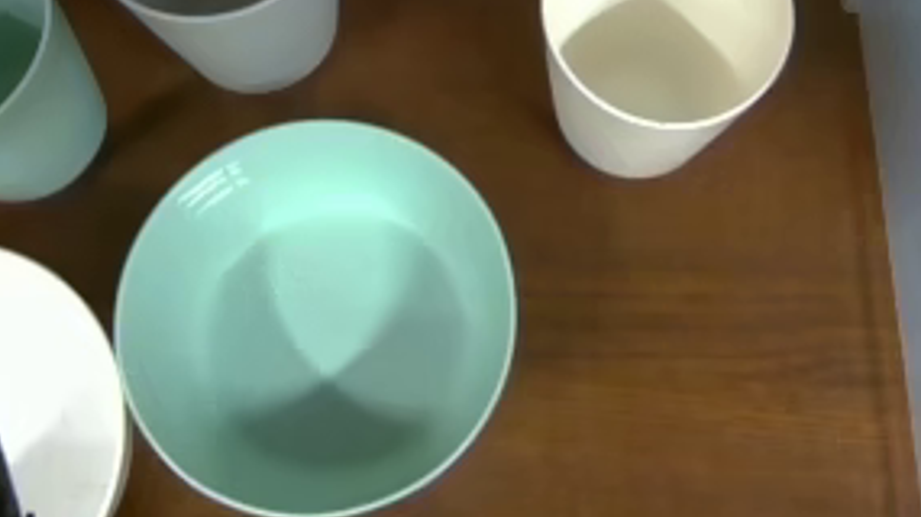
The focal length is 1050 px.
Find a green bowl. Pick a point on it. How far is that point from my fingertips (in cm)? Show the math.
Where the fingertips would meet: pixel (519, 479), depth ≈ 9.5 cm
Green bowl: pixel (315, 292), depth ≈ 36.3 cm
Ahead = object depth - fingertip depth = 36.3 - 9.5 = 26.8 cm
Right of the fingertips ≈ -7.3 cm
Down from the fingertips ≈ 3.0 cm
Total distance = √(ahead² + right² + down²) = √(26.8² + (-7.3)² + 3.0²) = 27.9 cm
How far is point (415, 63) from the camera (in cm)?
39.9
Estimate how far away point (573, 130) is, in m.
0.36
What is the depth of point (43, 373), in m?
0.34
